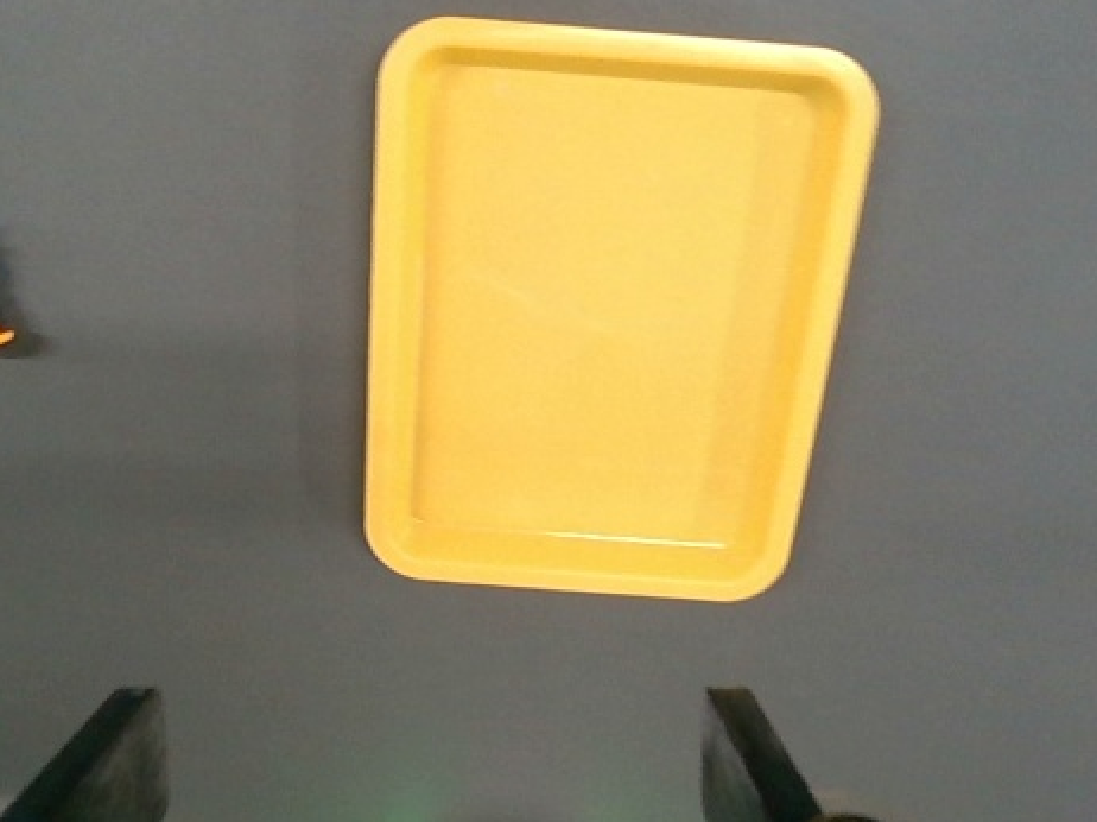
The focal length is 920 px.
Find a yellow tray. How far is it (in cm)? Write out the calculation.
Location: (616, 210)
Edge pixels: (591, 589), (632, 35)
Size in pixels = sqrt((632 - 591)**2 + (589 - 35)**2) = 556 px
True size ~ 33.1 cm
Distance from the camera = focal length * true size / size in pixels = 920 * 33.1 / 556 = 54.8 cm
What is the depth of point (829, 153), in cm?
50.8
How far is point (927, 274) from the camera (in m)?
0.541
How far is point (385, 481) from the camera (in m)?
0.567
